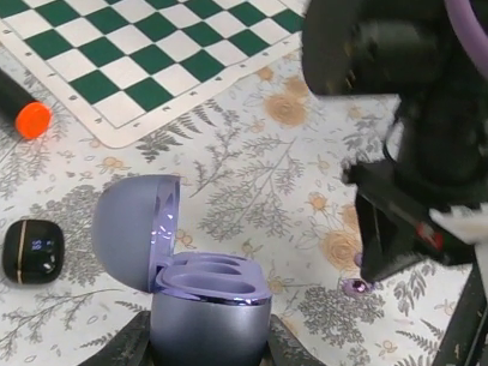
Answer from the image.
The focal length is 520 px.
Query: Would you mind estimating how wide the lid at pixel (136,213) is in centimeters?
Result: I'd put it at 1.8 cm.
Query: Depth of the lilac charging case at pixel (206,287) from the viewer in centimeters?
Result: 11.2 cm.
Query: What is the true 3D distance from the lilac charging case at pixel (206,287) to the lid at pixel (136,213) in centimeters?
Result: Roughly 2.2 cm.
